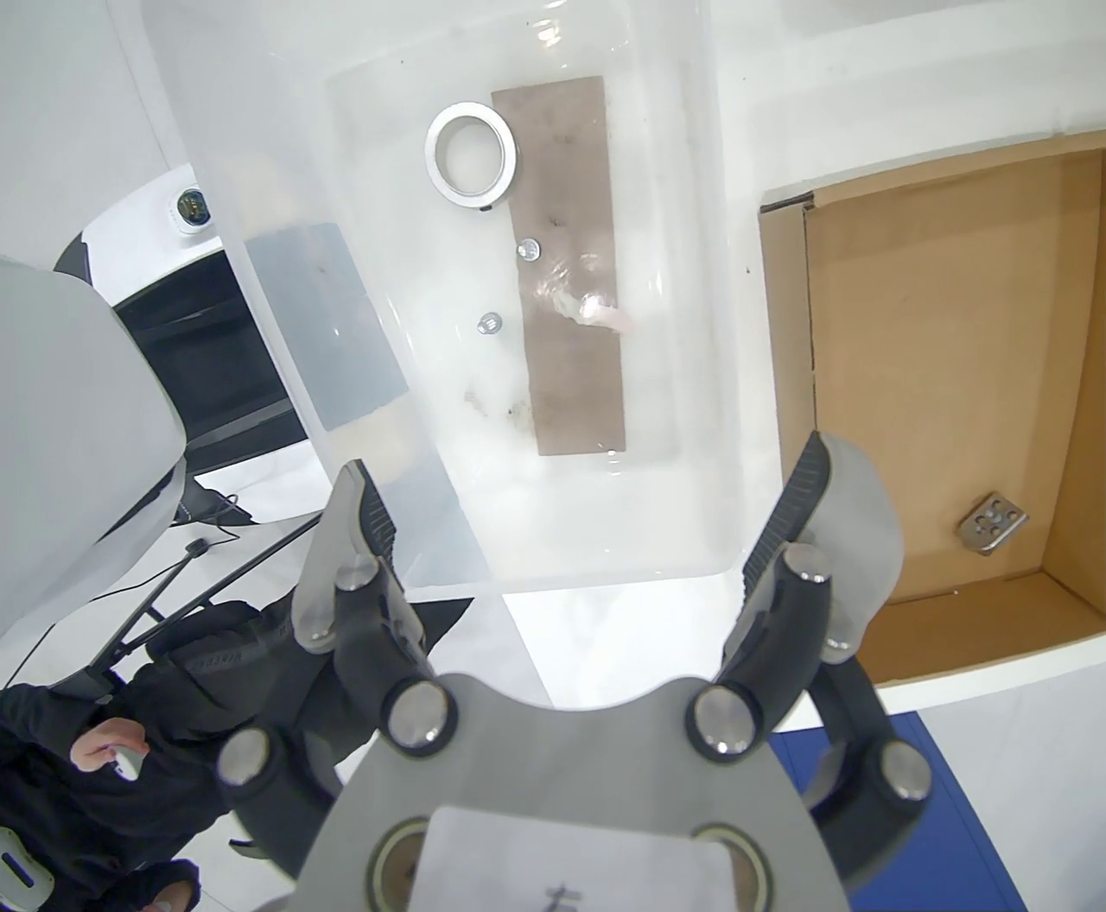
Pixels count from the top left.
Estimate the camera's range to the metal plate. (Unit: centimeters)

27.9 cm

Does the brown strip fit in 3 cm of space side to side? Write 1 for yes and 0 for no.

0

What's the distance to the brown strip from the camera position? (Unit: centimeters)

24.5 cm

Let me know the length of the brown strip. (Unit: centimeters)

21.6 cm

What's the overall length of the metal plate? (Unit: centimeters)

4.2 cm

